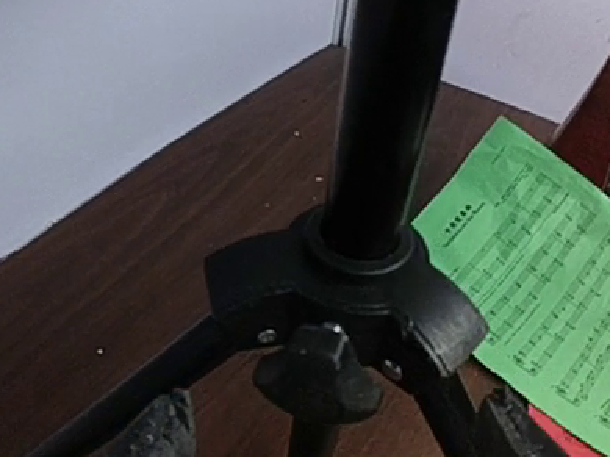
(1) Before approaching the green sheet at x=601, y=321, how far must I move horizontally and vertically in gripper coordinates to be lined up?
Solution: 22.9 cm to the right and 21.0 cm down
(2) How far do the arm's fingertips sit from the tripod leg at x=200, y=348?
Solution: 4.4 cm
